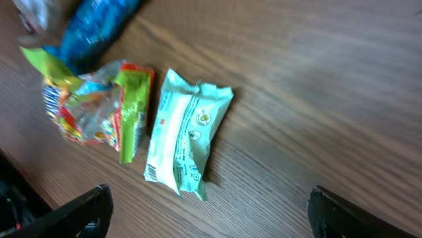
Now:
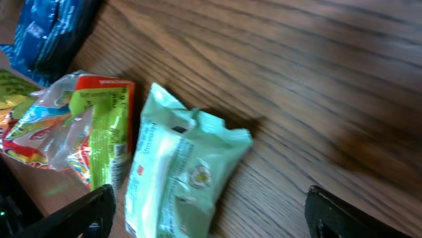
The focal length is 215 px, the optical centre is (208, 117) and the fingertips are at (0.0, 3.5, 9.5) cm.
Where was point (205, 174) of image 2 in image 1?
[206, 116]
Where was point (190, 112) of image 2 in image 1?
[194, 85]
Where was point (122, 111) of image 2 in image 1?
[146, 89]
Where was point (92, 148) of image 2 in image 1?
[123, 114]
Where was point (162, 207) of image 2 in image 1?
[178, 141]
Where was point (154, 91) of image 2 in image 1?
[169, 74]
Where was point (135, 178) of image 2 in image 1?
[158, 127]
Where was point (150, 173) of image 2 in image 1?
[169, 121]
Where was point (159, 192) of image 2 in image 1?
[177, 130]
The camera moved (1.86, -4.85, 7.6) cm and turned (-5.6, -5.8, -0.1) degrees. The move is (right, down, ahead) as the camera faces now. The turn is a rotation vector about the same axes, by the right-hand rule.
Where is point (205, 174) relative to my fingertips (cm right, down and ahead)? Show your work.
Same point in image 1: (206, 116)
Lens distortion: small
Corrected for the turn = (206, 116) rotated by (5.6, 5.8, 0.1) degrees = (228, 95)
Parallax in y = 95 − 174 = -79 px
Pixels from centre = 95 − 117 = -22 px
Depth = (focal length × move down − pixels from centre × move ahead) ÷ parallax = (215 × (-4.85) − (-22) × 7.6) ÷ (-79) = (-1042.75 − (-167.2)) ÷ (-79) = -875.55 ÷ (-79) = 11.1 cm
Right of the camera = (x − centre x) × depth ÷ focal length = (205 − 208) × 11.1 ÷ 215 = -0.2 cm
Down from the camera = (y − centre y) × depth ÷ focal length = (174 − 117) × 11.1 ÷ 215 = 2.9 cm
Offset = (right, down, depth) − fingertips = (-0.2, 2.9, 11.1) − (0.0, 3.5, 9.5) = (-0.2, -0.6, 1.6) cm
Would the fingertips close on that exact spot? no
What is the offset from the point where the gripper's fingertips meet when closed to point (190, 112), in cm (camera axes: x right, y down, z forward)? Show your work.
Same point in image 1: (194, 85)
Lens distortion: small
Corrected for the turn = (194, 85) rotated by (5.6, 5.8, 0.1) degrees = (216, 63)
Parallax in y = 63 − 112 = -49 px
Pixels from centre = 63 − 117 = -54 px
Depth = (focal length × move down − pixels from centre × move ahead) ÷ parallax = (215 × (-4.85) − (-54) × 7.6) ÷ (-49) = (-1042.75 − (-410.4)) ÷ (-49) = -632.35 ÷ (-49) = 12.9 cm
Right of the camera = (x − centre x) × depth ÷ focal length = (190 − 208) × 12.9 ÷ 215 = -1.1 cm
Down from the camera = (y − centre y) × depth ÷ focal length = (112 − 117) × 12.9 ÷ 215 = -0.3 cm
Offset = (right, down, depth) − fingertips = (-1.1, -0.3, 12.9) − (0.0, 3.5, 9.5) = (-1.1, -3.8, 3.4) cm
Would the fingertips close on that exact spot? no
